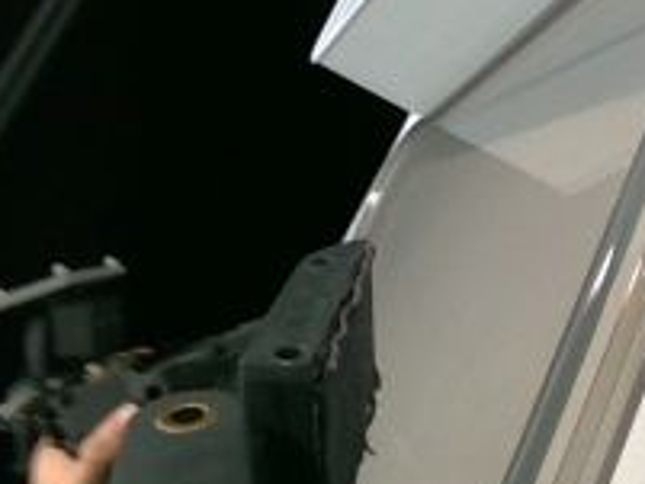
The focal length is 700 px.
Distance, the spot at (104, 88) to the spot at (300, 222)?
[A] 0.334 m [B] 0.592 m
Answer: A
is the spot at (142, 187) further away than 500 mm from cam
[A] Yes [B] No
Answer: A
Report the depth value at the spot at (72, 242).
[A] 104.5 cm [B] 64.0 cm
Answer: A
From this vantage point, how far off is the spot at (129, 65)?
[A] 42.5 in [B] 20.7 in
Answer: A
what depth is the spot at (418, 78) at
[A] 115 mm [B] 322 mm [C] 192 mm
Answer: B
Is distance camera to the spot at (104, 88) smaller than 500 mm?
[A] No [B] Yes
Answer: A
